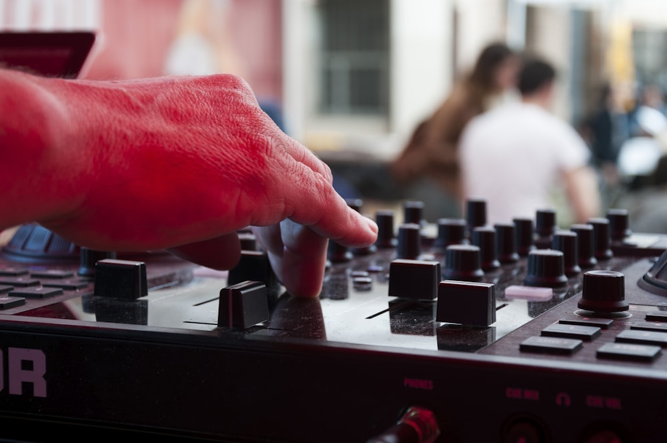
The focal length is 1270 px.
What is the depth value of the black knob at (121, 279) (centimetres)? Estimated at 44.8 centimetres.
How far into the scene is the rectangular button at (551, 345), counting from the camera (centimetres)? 36.7 centimetres, roughly.
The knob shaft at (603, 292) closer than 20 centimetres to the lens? no
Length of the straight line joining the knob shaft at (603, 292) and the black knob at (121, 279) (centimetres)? 16.7 centimetres
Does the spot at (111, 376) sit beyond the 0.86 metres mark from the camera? no
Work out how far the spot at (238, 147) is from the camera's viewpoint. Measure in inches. About 15.9 inches from the camera.
